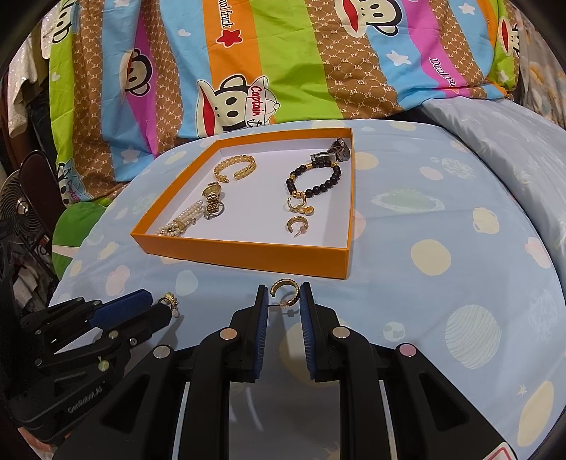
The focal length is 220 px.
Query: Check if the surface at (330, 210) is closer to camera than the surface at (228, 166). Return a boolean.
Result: True
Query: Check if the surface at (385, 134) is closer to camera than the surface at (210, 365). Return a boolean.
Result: False
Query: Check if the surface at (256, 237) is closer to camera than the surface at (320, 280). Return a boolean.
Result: False
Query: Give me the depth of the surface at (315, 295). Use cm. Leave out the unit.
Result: 14.2
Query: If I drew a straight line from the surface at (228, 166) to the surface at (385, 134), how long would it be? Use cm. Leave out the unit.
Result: 24.6
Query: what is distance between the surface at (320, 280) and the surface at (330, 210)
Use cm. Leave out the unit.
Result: 7.2
